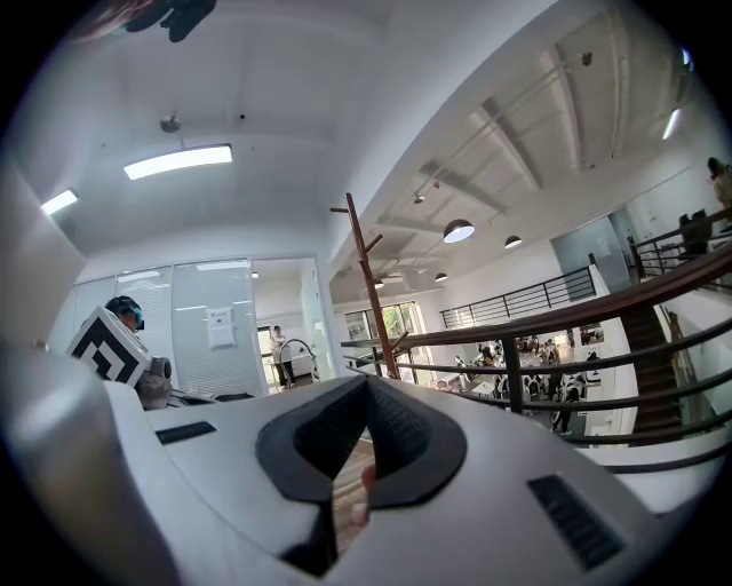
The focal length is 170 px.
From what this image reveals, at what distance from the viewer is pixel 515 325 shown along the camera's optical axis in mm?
606

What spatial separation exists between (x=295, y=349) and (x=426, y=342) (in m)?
3.84

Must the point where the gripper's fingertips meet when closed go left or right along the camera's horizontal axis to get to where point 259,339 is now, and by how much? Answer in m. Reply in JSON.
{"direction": "left", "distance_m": 1.380}

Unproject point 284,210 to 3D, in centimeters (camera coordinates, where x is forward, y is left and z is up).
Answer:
(250.4, 135.6, 134.2)

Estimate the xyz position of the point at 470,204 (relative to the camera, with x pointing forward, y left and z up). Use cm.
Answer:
(406.3, -285.5, 243.5)

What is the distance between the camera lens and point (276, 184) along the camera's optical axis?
238.3cm

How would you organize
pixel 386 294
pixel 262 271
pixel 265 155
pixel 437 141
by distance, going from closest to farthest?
pixel 437 141 < pixel 265 155 < pixel 262 271 < pixel 386 294

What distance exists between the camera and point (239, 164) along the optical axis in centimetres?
179.4

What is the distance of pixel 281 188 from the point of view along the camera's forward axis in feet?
8.15

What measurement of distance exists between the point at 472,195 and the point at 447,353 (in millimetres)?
5687

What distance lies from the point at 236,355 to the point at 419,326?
6.45m

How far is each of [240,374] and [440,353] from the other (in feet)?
21.36

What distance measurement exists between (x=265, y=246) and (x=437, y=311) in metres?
6.91

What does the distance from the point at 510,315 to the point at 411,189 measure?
5.14m

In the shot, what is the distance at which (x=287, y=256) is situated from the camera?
2368 millimetres

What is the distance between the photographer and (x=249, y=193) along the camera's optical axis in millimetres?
2288

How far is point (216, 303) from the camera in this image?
179.5 centimetres

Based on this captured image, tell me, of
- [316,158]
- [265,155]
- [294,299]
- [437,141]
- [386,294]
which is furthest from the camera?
[386,294]

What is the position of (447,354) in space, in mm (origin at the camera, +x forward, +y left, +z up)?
(6402, -3250, -2511)

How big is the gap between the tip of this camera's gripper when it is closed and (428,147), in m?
1.38

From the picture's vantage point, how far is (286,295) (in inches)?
183.97

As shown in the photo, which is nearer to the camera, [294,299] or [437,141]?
[437,141]

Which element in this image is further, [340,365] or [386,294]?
[386,294]

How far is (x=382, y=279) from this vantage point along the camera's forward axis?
5315mm

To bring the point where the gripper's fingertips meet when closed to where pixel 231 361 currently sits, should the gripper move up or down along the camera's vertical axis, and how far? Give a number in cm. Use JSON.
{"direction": "down", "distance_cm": 79.4}

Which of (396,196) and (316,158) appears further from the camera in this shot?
(316,158)

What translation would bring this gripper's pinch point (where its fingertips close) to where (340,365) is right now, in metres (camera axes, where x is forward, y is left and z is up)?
(2.178, 0.371, -0.972)
